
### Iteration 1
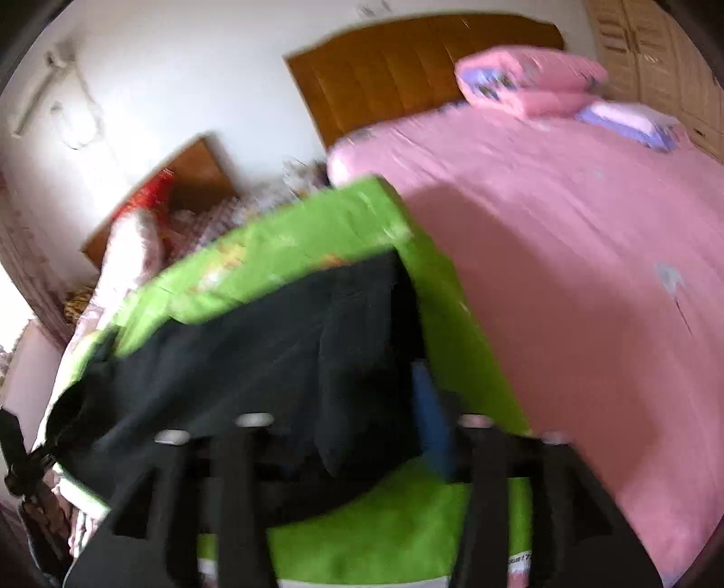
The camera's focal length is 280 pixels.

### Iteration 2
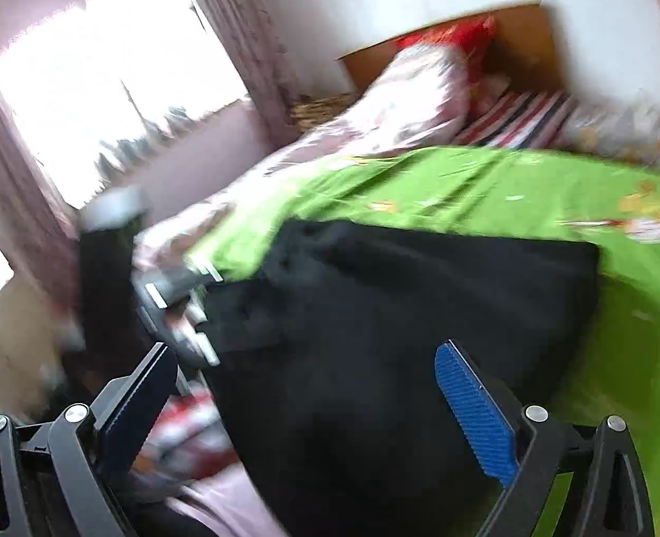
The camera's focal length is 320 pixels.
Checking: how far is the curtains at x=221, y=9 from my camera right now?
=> 181.8 cm
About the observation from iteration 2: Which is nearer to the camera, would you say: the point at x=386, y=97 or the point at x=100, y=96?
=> The point at x=386, y=97
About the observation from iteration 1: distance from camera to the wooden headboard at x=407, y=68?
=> 101.8 cm
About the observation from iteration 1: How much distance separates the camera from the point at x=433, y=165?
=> 67.8 cm
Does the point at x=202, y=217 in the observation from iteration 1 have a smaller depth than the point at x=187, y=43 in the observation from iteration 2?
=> Yes
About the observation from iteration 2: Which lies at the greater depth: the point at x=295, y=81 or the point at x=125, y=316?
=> The point at x=295, y=81
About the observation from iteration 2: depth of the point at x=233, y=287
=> 29.6 cm
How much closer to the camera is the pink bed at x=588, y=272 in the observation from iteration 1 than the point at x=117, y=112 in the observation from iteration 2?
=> 148.1 cm
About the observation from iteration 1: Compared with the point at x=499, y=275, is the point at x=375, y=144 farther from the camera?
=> Yes
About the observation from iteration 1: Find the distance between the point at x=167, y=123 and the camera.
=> 109.1 cm
